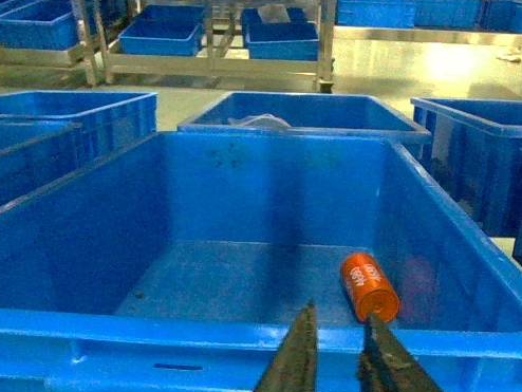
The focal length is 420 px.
ok so the orange cap located at (369, 286) and point (303, 227), which one is further away from the camera in this shot
Use a full sentence.

Checking the orange cap located at (369, 286) against point (303, 227), the farther from the camera turns out to be point (303, 227).

What is the distance between the camera and point (77, 140)? Round it. Use a full sentence.

The z-distance from the camera to point (77, 140) is 60 cm.

Would you say point (150, 116) or point (125, 185) is farther from the camera? Use a full sentence.

Between point (150, 116) and point (125, 185), the object deeper in the scene is point (150, 116).

What's the distance to point (179, 246) from the camera position? Round it. Use a full sentence.

Relative to the camera, point (179, 246) sits at a depth of 59 cm.

